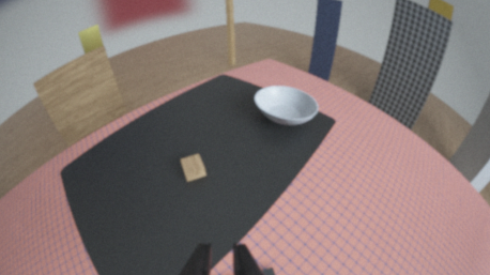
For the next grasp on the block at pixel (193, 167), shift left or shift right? left
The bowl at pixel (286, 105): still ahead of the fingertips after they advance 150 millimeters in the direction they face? Yes
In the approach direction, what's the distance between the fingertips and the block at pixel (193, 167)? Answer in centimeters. 16.3
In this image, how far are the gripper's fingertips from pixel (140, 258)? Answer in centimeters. 14.8
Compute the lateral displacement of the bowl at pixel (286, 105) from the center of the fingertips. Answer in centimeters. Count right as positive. +13.9
